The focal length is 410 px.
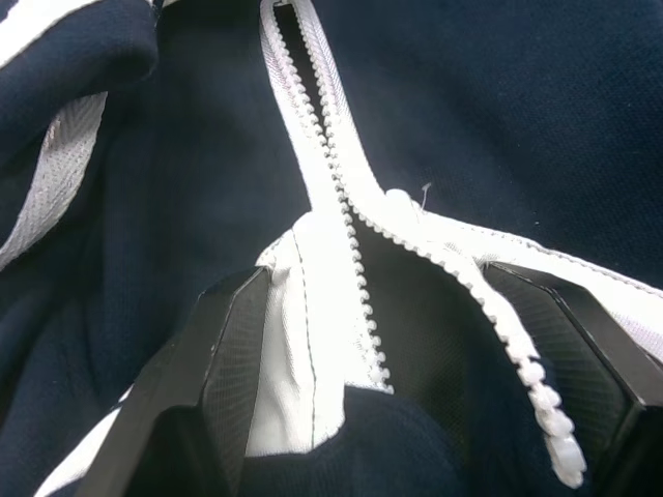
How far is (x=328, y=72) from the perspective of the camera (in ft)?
0.422

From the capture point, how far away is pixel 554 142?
0.323 feet

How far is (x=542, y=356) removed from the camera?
0.248ft

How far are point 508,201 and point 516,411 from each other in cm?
5.6

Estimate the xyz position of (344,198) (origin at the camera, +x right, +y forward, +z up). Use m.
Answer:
(0.004, 0.112, 0.014)

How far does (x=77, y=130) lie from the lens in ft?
0.324

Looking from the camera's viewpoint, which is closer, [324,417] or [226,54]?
[324,417]

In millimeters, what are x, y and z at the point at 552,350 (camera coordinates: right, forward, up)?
(40, 73, -18)

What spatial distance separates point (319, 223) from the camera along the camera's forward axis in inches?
4.18

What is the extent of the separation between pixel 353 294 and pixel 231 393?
0.119 ft

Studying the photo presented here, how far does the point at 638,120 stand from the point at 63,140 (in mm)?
133

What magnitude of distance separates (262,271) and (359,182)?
0.037m

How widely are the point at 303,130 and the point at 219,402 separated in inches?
3.34

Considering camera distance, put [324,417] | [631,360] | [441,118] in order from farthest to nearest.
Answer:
[441,118]
[324,417]
[631,360]

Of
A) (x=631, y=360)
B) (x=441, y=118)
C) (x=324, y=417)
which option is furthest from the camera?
(x=441, y=118)

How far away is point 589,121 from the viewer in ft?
0.311

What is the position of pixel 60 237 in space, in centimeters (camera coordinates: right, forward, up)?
(-7.5, 11.1, 0.3)

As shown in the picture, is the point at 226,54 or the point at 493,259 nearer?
the point at 493,259

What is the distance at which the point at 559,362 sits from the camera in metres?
0.071

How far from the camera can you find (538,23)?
106mm

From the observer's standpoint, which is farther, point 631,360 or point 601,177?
point 601,177

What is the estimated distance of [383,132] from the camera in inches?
4.85

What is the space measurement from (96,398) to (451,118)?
4.68 inches
